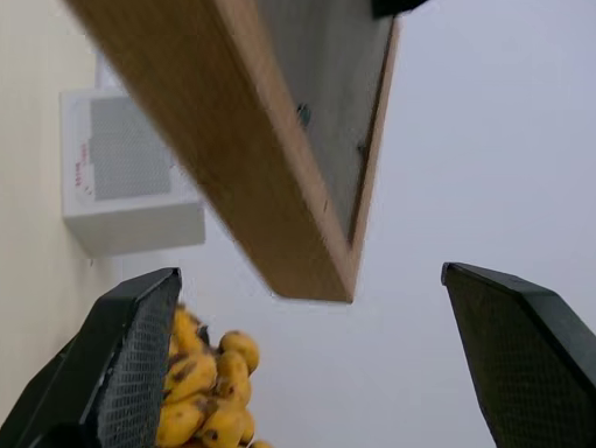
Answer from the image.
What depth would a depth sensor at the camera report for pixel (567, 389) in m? 0.065
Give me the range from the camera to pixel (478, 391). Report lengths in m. 0.092
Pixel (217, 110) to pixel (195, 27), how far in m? 0.016
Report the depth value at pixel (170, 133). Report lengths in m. 0.088
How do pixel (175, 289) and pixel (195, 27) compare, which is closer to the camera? pixel (195, 27)
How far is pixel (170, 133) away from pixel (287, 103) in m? 0.024
